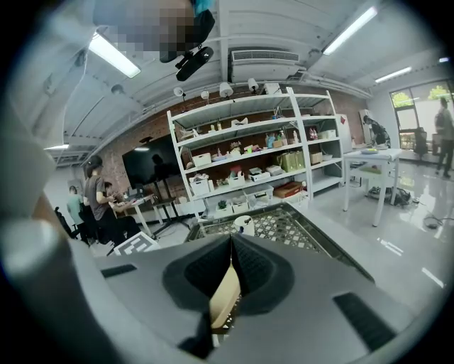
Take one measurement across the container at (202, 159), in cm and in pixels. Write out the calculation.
True span ≈ 24.5 cm
Edges: (193, 162), (210, 157)
Span in pixels = √((210 − 193)² + (162 − 157)²) = 18 px
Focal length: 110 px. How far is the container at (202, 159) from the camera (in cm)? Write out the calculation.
Distance from the camera = focal length × true span / span in pixels = 110 × 24.5 / 18 = 149.7 cm
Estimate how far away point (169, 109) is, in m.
1.894
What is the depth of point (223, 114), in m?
1.709
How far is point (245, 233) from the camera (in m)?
0.387
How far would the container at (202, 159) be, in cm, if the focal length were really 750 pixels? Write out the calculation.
Distance from the camera = focal length × true span / span in pixels = 750 × 24.5 / 18 = 1020.8 cm
